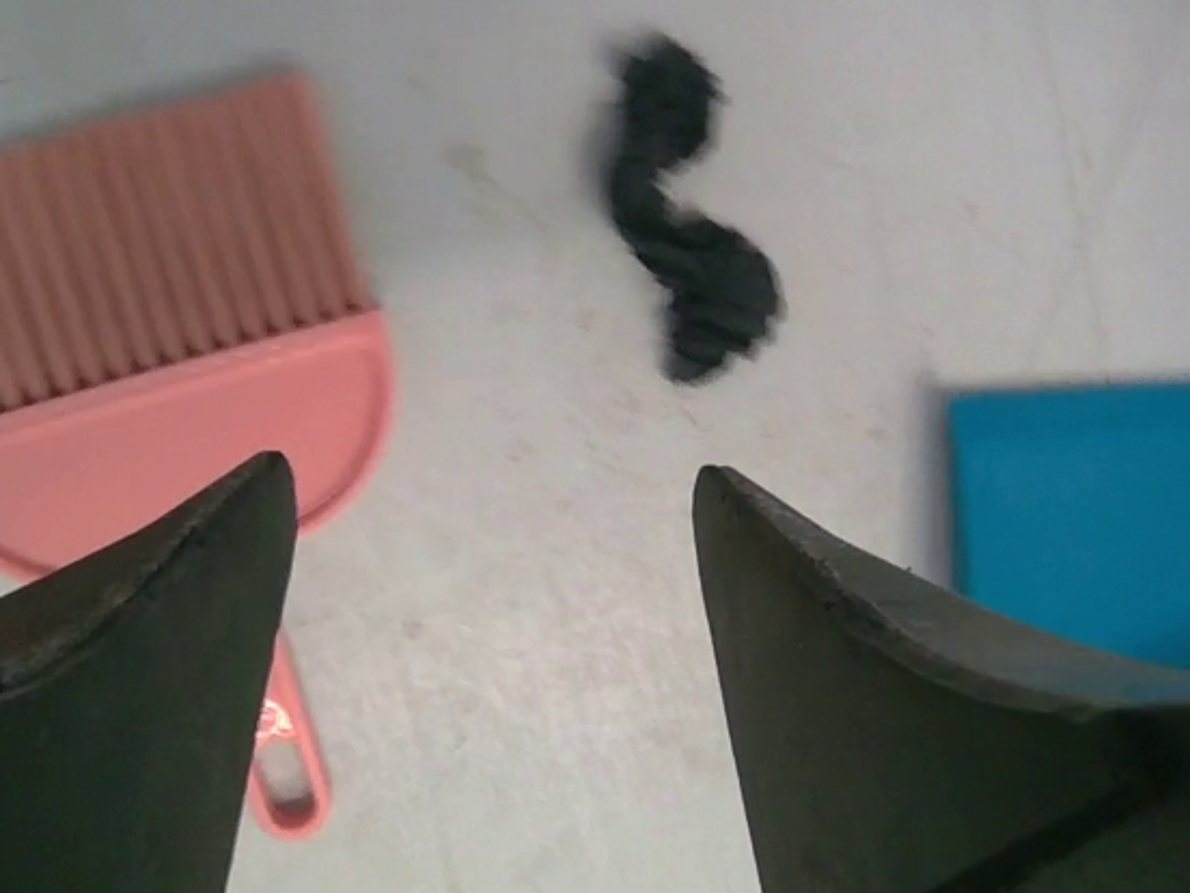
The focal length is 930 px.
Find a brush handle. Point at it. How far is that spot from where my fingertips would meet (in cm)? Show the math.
Where the fingertips would meet: pixel (486, 490), depth ~ 14.9 cm
Brush handle: pixel (292, 818), depth ~ 25.4 cm
Ahead = object depth - fingertip depth = 25.4 - 14.9 = 10.5 cm
Right of the fingertips ~ -5.5 cm
Down from the fingertips ~ 10.3 cm
Distance = sqrt(ahead**2 + right**2 + down**2) = sqrt(10.5**2 + (-5.5)**2 + 10.3**2) = 15.7 cm
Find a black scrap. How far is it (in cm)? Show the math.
Pixel: (703, 262)
Opposite edges: (635, 53), (728, 358)
Span in the image = sqrt((728 - 635)**2 + (358 - 53)**2) = 319 px
Real span ~ 8.3 cm
Depth = focal length * real span / span in the image = 930 * 8.3 / 319 = 24.2 cm
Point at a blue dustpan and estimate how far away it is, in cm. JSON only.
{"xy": [1141, 492], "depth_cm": 28.0}
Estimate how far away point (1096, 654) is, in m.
0.076
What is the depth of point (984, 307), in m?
0.267
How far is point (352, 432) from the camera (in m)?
0.241
